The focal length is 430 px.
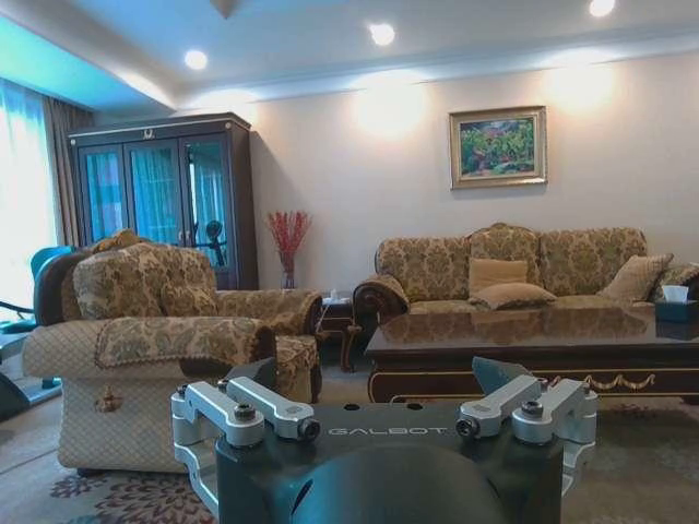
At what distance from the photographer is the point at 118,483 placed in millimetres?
1762

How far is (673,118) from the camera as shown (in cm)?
346.7

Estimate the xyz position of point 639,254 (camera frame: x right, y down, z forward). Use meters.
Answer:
(2.180, -0.097, 3.242)

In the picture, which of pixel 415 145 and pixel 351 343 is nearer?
pixel 351 343

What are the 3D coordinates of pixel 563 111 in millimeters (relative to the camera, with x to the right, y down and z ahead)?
(1776, -1312, 3600)

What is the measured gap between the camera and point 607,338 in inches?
65.75

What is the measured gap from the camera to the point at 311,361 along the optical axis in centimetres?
224.3

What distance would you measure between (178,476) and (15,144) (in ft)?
10.856

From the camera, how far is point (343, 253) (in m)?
3.947

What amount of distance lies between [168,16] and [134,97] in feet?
3.603

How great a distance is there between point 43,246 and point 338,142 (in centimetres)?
274.4

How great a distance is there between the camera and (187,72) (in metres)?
3.847

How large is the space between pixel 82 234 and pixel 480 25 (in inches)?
153.14

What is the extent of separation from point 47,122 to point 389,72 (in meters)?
3.066

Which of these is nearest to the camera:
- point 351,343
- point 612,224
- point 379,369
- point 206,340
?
point 206,340

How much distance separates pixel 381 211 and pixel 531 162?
1.338 metres

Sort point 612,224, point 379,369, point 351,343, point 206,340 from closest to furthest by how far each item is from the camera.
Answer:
point 206,340
point 379,369
point 351,343
point 612,224

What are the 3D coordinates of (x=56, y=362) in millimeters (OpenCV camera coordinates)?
(-1132, 365, 1632)

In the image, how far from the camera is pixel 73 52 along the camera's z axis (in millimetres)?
2913

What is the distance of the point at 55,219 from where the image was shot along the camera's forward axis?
380.7 centimetres

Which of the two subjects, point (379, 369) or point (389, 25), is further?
point (389, 25)

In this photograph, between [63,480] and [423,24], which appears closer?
[63,480]

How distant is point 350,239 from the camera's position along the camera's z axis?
3934 millimetres
